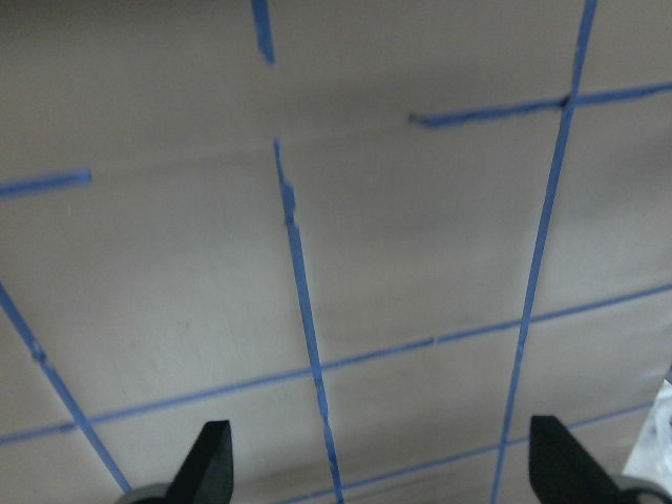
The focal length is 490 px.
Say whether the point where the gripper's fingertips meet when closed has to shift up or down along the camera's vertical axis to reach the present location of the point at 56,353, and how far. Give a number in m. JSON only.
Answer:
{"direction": "down", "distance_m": 0.023}

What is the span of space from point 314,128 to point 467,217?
154 millimetres

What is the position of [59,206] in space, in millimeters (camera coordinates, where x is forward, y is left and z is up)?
(340, 195, 33)

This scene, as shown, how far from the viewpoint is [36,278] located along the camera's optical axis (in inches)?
14.21

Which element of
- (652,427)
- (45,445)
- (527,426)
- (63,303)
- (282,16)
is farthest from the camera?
(652,427)

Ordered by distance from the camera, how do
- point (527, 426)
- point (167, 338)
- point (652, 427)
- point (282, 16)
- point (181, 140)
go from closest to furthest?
point (282, 16), point (181, 140), point (167, 338), point (527, 426), point (652, 427)

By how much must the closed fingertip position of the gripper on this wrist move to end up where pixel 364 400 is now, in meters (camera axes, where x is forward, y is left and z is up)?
(0.331, -0.014, -0.091)

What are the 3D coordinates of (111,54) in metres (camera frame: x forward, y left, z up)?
(0.302, 0.141, 0.124)

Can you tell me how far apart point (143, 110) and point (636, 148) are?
15.59 inches

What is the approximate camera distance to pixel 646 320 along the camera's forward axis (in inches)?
20.62

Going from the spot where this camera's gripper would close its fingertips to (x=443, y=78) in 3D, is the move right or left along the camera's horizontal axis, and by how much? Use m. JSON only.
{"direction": "right", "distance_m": 0.063}

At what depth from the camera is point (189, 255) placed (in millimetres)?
378

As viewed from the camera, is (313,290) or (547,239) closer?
(313,290)

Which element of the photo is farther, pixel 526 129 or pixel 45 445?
pixel 45 445

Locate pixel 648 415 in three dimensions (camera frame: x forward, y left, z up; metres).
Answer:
(0.607, -0.387, -0.202)

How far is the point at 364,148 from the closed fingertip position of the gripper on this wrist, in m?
0.25

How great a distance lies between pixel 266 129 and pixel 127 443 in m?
0.32

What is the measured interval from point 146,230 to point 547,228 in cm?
33.8

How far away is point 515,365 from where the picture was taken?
514mm

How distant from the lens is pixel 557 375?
1.755ft

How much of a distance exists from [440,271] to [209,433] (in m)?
0.33

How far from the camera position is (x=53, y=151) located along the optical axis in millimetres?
322

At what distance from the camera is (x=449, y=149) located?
0.38 meters

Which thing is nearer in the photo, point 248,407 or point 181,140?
point 181,140

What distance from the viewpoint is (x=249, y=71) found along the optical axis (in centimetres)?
32.4

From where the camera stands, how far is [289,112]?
0.34 meters

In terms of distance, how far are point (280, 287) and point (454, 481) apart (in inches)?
14.06
